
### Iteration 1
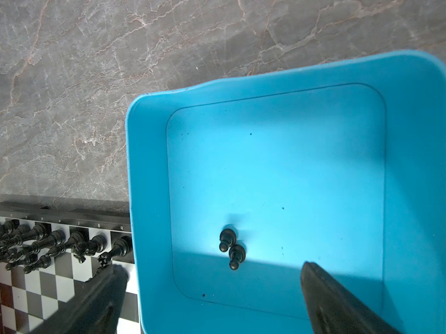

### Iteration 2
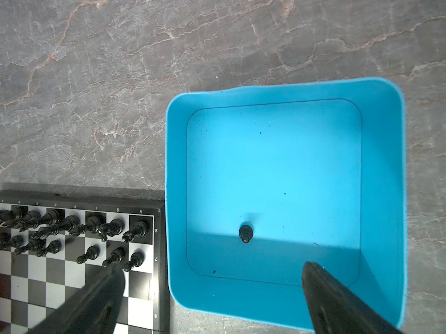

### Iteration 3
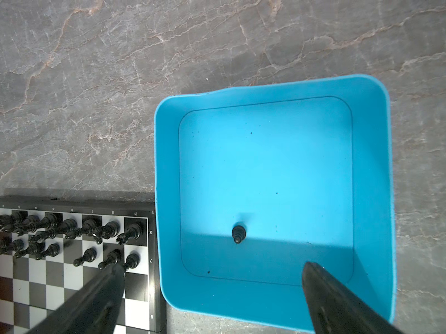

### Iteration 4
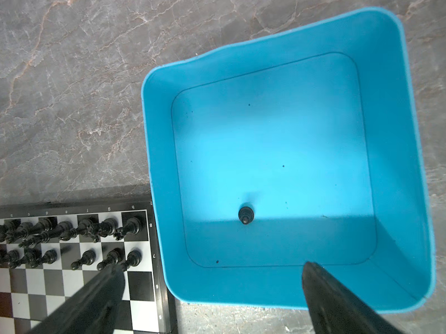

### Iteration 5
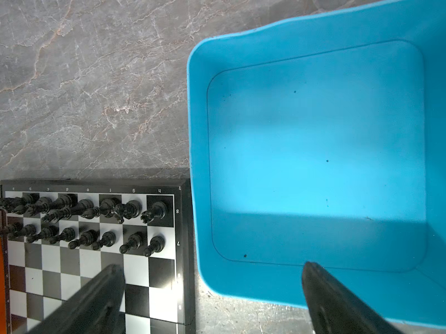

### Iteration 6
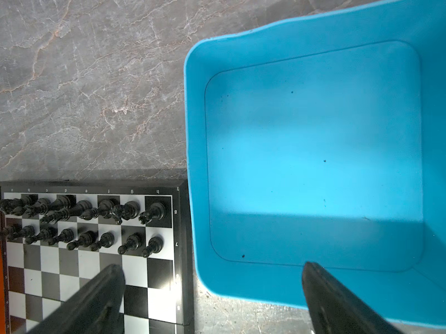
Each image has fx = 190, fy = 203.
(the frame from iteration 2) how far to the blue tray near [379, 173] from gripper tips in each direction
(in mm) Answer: Right 143 millimeters, up 11 millimeters, forward 76 millimeters
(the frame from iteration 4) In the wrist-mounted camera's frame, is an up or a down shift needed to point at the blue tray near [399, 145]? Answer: Up
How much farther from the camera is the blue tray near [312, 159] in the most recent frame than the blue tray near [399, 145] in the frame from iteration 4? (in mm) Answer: 48 millimeters
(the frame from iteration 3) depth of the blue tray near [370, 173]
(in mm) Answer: 154 millimeters
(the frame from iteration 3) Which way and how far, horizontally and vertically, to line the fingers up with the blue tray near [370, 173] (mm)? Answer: Right 132 millimeters, up 13 millimeters
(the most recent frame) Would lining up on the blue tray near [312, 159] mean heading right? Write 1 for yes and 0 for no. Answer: 1
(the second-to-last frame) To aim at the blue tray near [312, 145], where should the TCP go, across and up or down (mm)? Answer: Right 95 millimeters, up 26 millimeters
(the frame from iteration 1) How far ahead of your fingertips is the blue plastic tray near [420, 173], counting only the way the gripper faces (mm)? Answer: 28 millimeters
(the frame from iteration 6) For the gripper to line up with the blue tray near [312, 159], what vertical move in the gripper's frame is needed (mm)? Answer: Up 15 millimeters
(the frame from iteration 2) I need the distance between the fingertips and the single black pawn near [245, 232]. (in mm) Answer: 111 millimeters
